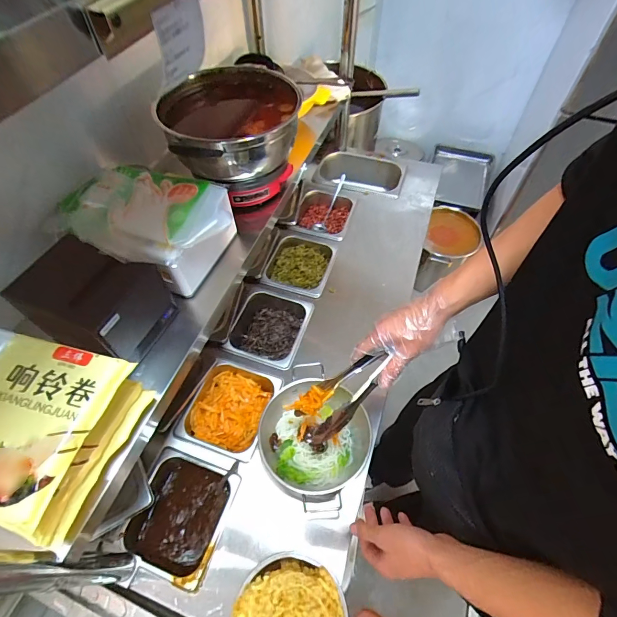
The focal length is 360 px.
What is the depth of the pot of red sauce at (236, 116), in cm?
65.3
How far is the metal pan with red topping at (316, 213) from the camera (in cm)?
102.7
